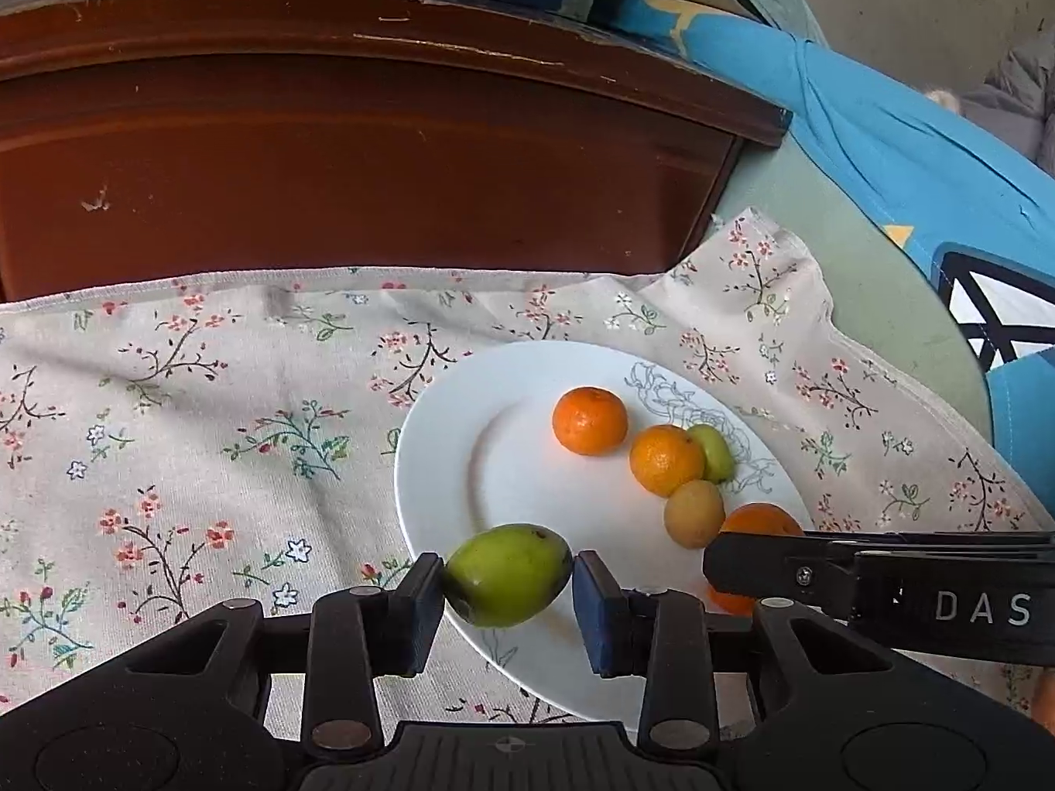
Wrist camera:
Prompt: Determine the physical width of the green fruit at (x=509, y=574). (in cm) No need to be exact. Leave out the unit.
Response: 3

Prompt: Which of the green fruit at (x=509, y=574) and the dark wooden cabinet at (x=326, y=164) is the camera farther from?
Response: dark wooden cabinet

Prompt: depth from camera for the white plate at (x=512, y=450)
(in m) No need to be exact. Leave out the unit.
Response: 0.25

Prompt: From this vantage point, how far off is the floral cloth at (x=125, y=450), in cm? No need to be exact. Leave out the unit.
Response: 20

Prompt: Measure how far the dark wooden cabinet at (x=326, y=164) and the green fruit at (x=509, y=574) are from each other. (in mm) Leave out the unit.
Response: 212

